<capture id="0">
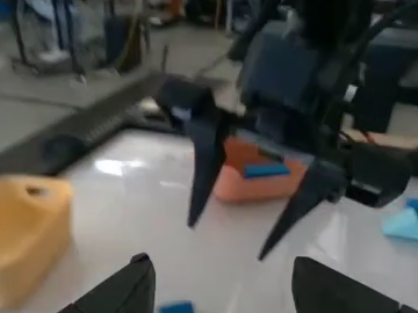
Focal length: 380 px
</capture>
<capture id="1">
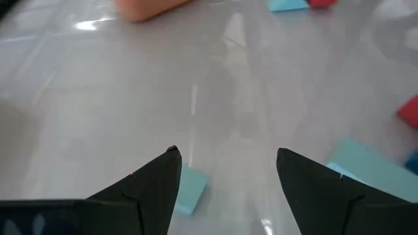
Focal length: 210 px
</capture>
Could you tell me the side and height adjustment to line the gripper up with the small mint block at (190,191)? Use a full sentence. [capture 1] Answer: The alignment correction needed for the small mint block at (190,191) in the gripper's own frame is 25 mm to the left and 44 mm down.
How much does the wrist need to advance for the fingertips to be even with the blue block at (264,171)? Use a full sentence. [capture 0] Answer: Ignoring sideways offset, the blue block at (264,171) is ahead of the fingertips along the gripper's pointing direction by 414 mm.
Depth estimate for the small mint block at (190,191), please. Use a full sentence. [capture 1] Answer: The camera's distance to the small mint block at (190,191) comes out to 150 mm.
